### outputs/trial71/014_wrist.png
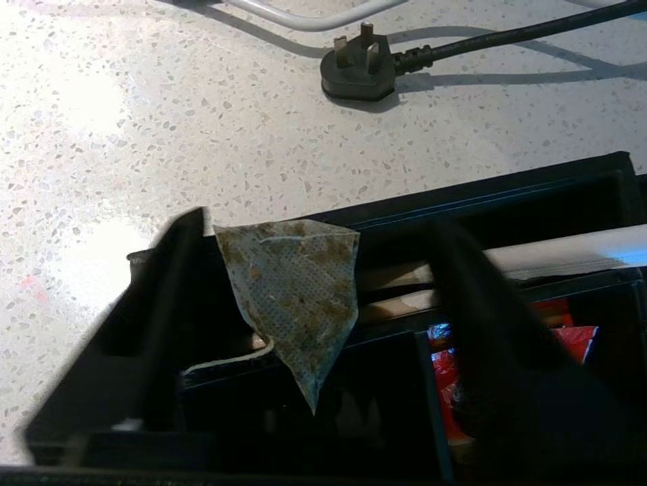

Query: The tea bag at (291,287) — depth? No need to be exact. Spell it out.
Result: twelve centimetres
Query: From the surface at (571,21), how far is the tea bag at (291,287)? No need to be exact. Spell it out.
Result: twenty-two centimetres
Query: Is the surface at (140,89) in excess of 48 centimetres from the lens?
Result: nope
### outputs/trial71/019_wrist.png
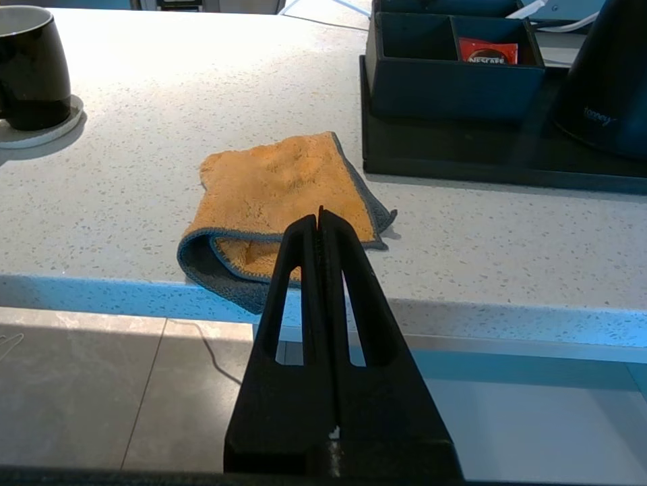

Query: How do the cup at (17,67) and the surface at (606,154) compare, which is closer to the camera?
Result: the cup at (17,67)
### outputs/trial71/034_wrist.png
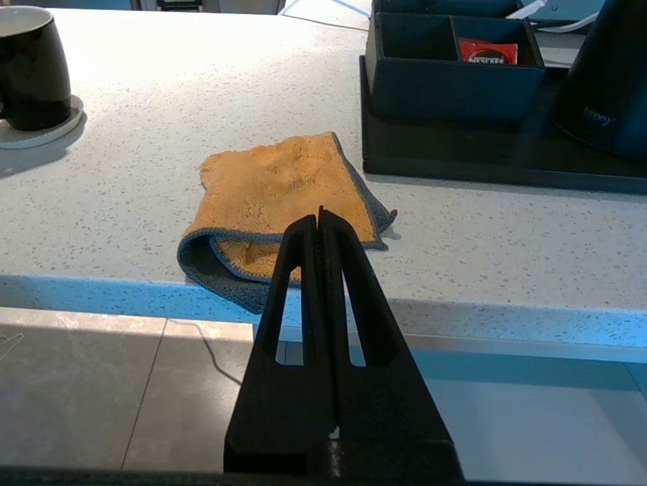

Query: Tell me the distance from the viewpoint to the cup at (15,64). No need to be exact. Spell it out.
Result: thirty-six centimetres
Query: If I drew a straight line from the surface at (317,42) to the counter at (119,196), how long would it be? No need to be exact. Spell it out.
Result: thirty-eight centimetres
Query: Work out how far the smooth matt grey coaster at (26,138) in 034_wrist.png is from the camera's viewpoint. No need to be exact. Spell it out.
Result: thirty-eight centimetres
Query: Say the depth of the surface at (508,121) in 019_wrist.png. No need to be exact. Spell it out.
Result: forty-seven centimetres
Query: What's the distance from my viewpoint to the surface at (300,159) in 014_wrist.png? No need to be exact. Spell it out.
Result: twenty-three centimetres
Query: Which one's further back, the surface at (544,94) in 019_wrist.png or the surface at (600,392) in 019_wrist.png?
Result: the surface at (600,392) in 019_wrist.png
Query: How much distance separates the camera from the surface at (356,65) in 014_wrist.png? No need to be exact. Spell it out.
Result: twenty-three centimetres
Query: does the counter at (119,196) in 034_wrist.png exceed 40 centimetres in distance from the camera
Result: nope
